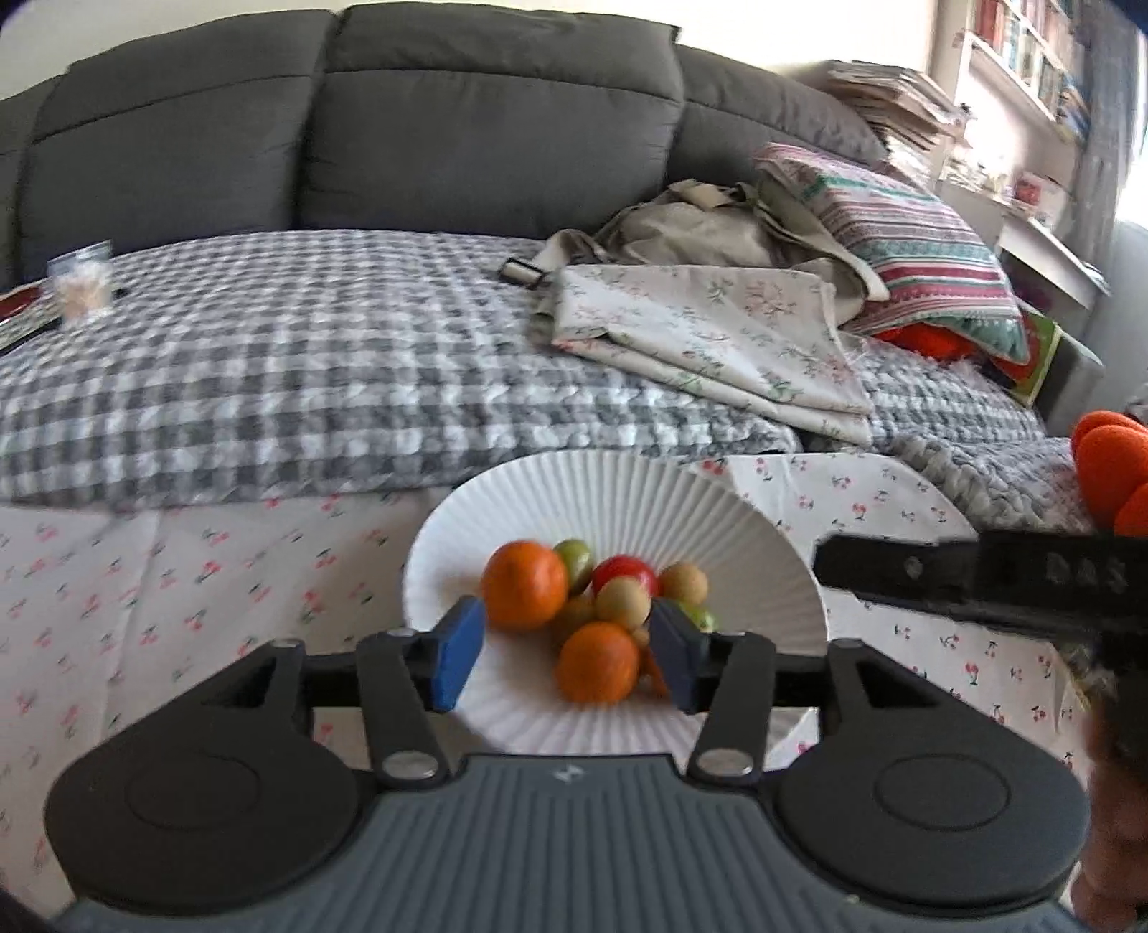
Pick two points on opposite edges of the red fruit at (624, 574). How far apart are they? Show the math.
Actual size ≈ 3.3 cm
Edge pixels: (592, 574), (655, 574)
Size in pixels = 655 − 592 = 63 px
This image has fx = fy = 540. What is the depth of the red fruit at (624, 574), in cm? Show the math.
Distance = focal length × actual size ÷ size in pixels = 540 × 3.3 ÷ 63 = 28.3 cm
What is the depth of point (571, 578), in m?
0.271
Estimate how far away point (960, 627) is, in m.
0.293
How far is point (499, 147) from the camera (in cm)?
66.6
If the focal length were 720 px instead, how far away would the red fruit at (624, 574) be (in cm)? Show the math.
Distance = focal length × actual size ÷ size in pixels = 720 × 3.3 ÷ 63 = 37.7 cm
